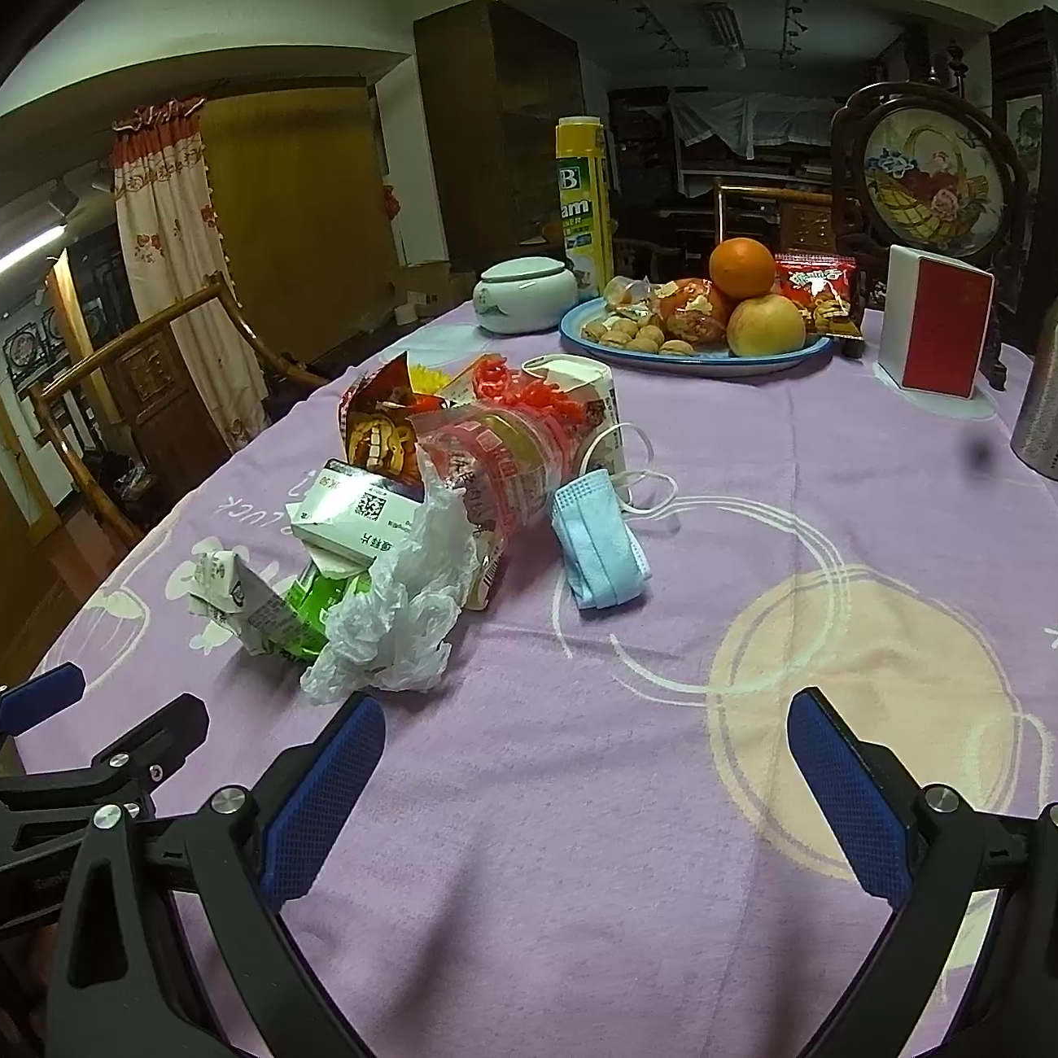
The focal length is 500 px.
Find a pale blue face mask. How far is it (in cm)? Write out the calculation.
Position in the image: (598, 546)
Opposite edges: (613, 476), (613, 605)
Size in the image = 605 - 476 = 129 px
Physical size ≈ 6.4 cm
Distance = focal length · physical size / size in the image = 500 · 6.4 / 129 = 24.8 cm
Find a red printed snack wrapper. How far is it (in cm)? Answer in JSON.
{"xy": [378, 428], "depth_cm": 26.2}
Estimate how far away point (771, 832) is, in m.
0.153
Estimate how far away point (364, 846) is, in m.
0.158
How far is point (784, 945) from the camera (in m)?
0.120
